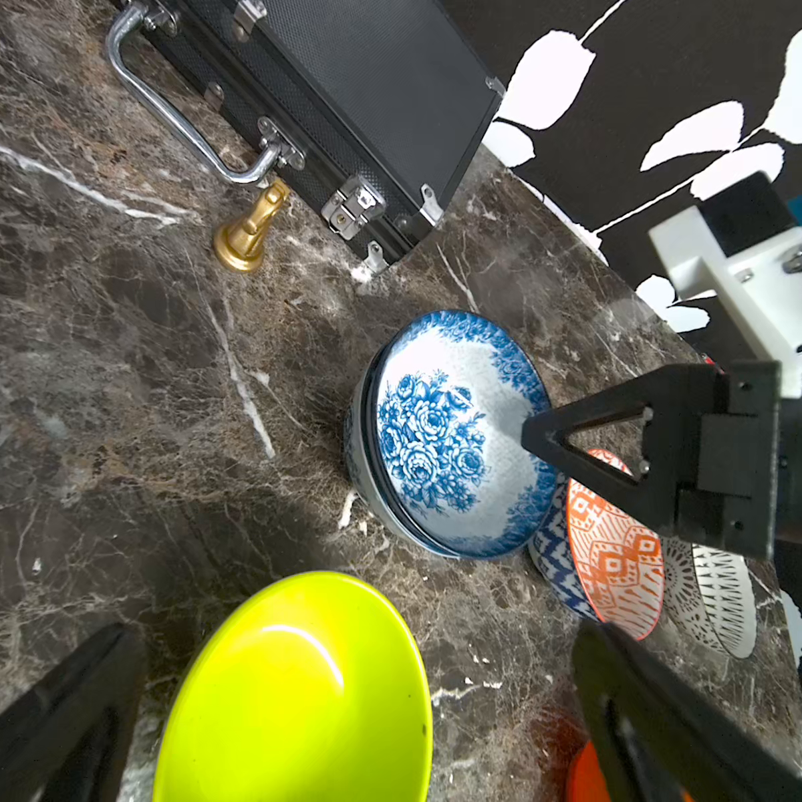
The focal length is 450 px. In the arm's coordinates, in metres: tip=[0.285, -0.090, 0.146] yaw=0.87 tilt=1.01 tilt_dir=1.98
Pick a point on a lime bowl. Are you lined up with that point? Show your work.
Lime bowl: at (283, 694)
Spot straight below the gripper: (222, 623)
Offset right in the image ≈ 0.046 m
Offset up in the image ≈ -0.030 m
Image right, in the arm's axes = (cos(yaw), sin(yaw)) = (cos(0.87), sin(0.87)) = (0.645, 0.764)
Image up, in the arm's axes = (-sin(yaw), cos(yaw)) = (-0.764, 0.645)
Move = offset right * image right + offset up * image up = 0.046 * (0.645, 0.764) + (-0.030) * (-0.764, 0.645) = (0.053, 0.016) m
Target = tip + move = (0.285, -0.090) + (0.053, 0.016) = (0.338, -0.074) m
Length of the move = sqrt(0.053^2 + 0.016^2) = 0.055 m
Lined up (within 0.02 m)? 0.055 >= 0.02, so no
